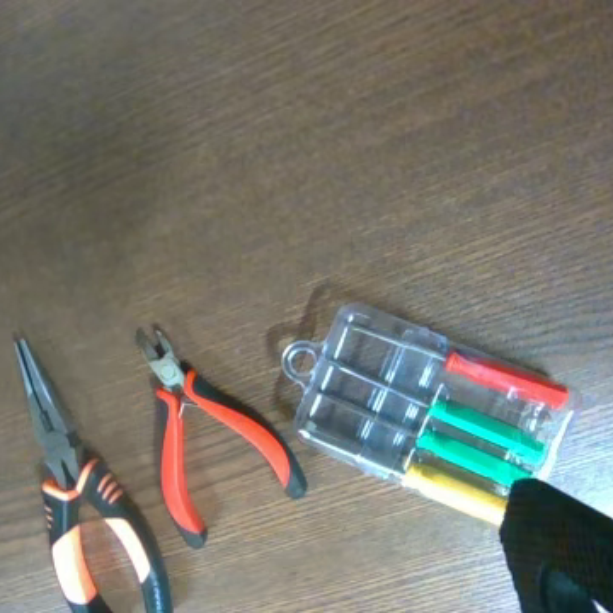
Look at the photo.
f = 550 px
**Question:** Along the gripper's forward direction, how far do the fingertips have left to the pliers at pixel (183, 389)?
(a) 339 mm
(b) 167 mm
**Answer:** b

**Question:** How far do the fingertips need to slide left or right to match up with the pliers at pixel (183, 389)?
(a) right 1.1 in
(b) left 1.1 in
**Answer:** b

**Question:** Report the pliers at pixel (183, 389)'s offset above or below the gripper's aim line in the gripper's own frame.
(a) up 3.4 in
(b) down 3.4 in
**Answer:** b

